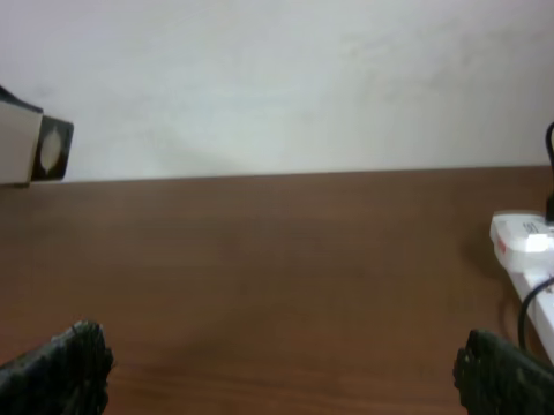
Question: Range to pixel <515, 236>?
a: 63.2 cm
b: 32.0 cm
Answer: b

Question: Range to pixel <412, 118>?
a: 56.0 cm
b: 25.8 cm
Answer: a

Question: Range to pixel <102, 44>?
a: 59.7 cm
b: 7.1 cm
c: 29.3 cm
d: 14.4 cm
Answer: a

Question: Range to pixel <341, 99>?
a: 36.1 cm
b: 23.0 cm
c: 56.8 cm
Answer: c

